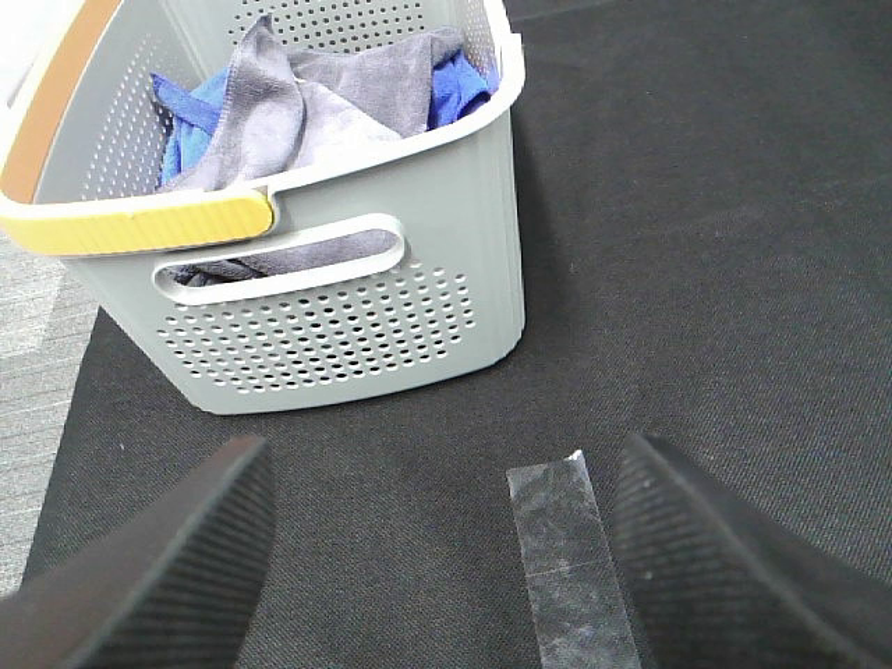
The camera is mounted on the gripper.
[INFO] side offset the basket located at x=347, y=335: left by 5cm
[INFO] the basket located at x=347, y=335 distance along gripper axis: 25cm
